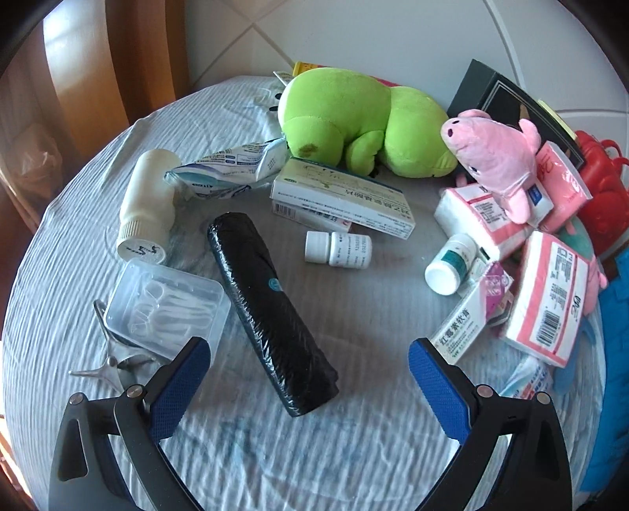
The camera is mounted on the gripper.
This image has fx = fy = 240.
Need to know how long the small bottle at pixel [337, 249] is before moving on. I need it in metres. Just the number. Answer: 0.05
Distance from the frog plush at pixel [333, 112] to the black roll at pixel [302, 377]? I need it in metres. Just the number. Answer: 0.23
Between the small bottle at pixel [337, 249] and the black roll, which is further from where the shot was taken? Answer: small bottle
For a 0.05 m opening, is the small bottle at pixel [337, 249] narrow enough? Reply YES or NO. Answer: YES
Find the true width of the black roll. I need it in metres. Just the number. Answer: 0.03
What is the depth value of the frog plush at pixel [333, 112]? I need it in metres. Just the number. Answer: 0.20
